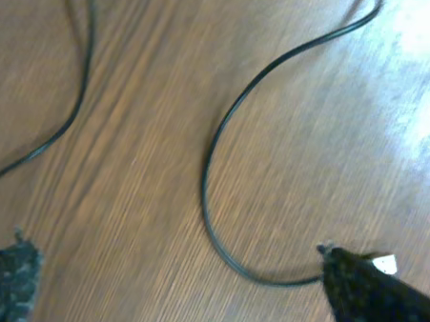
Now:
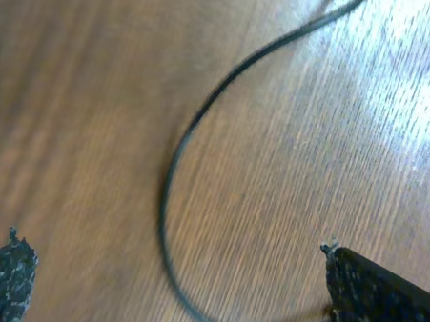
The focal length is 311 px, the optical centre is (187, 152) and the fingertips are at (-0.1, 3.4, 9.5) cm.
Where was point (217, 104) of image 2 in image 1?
[253, 93]
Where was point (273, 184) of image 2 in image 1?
[293, 159]
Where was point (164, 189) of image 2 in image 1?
[208, 155]
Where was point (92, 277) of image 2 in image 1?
[147, 218]
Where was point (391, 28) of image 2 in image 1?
[400, 42]
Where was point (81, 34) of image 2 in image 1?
[155, 36]
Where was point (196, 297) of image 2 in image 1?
[226, 242]
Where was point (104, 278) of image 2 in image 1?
[156, 219]
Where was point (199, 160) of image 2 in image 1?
[236, 136]
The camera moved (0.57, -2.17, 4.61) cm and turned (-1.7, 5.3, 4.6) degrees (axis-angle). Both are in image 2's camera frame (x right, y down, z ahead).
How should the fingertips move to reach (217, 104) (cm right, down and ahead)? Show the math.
Match in image 1: (253, 93)
Lens distortion: small
With the camera's turn undone = (253, 93) rotated by (1.7, -5.3, -4.6) degrees = (219, 80)
Parallax in y = 80 - 104 = -24 px
Pixels from centre = 80 - 152 = -72 px
Depth = (focal length * move down - pixels from centre * move ahead) / parallax = (311 * (-2.17) - (-72) * 4.61) / (-24) = (-674.87 - (-331.92)) / (-24) = -342.95 / (-24) = 14.3 cm
Right of the camera = (x - centre x) * depth / focal length = (217 - 187) * 14.3 / 311 = 1.4 cm
Down from the camera = (y - centre y) * depth / focal length = (104 - 152) * 14.3 / 311 = -2.2 cm
From the fingertips = (right, down, depth) - fingertips = (1.4, -2.2, 14.3) - (-0.1, 3.4, 9.5) = (1.5, -5.6, 4.8) cm
Between the fingers? no
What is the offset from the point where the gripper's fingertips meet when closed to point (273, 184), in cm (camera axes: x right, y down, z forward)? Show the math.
Match in image 1: (293, 159)
Lens distortion: small
With the camera's turn undone = (293, 159) rotated by (1.7, -5.3, -4.6) degrees = (262, 143)
Parallax in y = 143 - 184 = -41 px
Pixels from centre = 143 - 152 = -9 px
Depth = (focal length * move down - pixels from centre * move ahead) / parallax = (311 * (-2.17) - (-9) * 4.61) / (-41) = (-674.87 - (-41.49)) / (-41) = -633.38 / (-41) = 15.4 cm
Right of the camera = (x - centre x) * depth / focal length = (273 - 187) * 15.4 / 311 = 4.3 cm
Down from the camera = (y - centre y) * depth / focal length = (184 - 152) * 15.4 / 311 = 1.6 cm
From the fingertips = (right, down, depth) - fingertips = (4.3, 1.6, 15.4) - (-0.1, 3.4, 9.5) = (4.4, -1.8, 5.9) cm
Between the fingers? no
